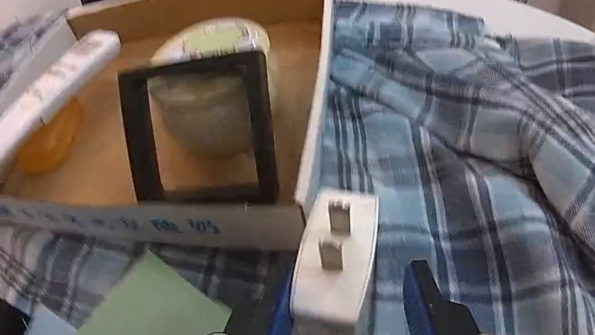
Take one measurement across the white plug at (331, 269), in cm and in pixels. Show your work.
Actual size ~ 2.1 cm
Edge pixels: (295, 264), (372, 275)
Size in pixels = sqrt((372 - 295)**2 + (275 - 264)**2) = 78 px
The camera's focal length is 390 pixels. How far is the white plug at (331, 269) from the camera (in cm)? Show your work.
Distance from the camera = focal length * actual size / size in pixels = 390 * 2.1 / 78 = 10.5 cm
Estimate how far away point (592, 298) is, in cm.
13.0
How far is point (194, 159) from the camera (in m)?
0.198
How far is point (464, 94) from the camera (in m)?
0.195
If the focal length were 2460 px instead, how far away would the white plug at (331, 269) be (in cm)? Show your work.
Distance from the camera = focal length * actual size / size in pixels = 2460 * 2.1 / 78 = 66.2 cm
